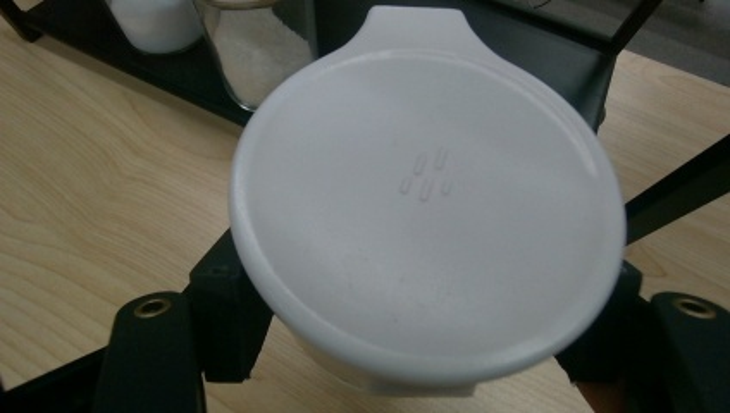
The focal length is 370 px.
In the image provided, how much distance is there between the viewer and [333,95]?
78 millimetres

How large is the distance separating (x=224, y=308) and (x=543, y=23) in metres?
0.321

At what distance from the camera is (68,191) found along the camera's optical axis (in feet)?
0.709

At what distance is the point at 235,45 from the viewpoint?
18.2 centimetres

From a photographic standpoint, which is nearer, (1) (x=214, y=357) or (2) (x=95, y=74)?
(1) (x=214, y=357)

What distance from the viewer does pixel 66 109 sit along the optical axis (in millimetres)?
244

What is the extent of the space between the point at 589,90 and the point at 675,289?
0.140m

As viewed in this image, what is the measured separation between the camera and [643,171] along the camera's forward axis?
245 millimetres

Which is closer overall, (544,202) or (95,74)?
(544,202)

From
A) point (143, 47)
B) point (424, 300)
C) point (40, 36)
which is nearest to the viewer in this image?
point (424, 300)

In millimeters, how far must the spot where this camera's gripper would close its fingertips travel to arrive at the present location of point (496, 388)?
116

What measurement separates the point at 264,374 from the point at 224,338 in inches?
4.70

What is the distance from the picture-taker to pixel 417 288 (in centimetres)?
6.1

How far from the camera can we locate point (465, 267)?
0.063 m

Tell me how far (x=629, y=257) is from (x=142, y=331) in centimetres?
24.6

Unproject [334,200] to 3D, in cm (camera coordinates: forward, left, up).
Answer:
(6.8, 0.5, 0.1)

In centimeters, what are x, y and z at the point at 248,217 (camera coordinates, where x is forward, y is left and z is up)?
(6.6, 2.0, -0.2)

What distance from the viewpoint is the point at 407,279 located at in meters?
0.062

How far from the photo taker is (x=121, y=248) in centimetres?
20.1

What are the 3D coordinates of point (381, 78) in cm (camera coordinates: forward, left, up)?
(8.0, -0.4, 2.8)

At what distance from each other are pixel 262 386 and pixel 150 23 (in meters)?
0.227

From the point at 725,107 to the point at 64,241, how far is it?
0.449 meters

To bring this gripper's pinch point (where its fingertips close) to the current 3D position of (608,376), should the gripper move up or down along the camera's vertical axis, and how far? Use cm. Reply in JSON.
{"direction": "down", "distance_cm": 2.5}

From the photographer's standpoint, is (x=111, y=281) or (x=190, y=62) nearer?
(x=111, y=281)

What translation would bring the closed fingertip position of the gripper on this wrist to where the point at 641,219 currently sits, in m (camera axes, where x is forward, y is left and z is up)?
(0.020, -0.090, 0.004)

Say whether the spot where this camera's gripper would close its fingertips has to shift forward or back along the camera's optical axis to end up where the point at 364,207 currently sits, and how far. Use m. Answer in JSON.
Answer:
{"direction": "back", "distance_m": 0.045}

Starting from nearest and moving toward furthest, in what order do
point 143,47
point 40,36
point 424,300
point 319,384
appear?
point 424,300 → point 319,384 → point 143,47 → point 40,36
